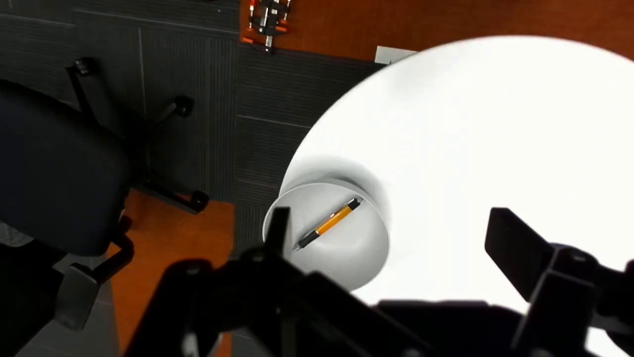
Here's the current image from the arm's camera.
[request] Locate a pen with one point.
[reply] (331,224)
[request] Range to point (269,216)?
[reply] roughly 19.3 in
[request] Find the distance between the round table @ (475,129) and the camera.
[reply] roughly 17.9 in
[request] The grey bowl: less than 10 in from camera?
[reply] no
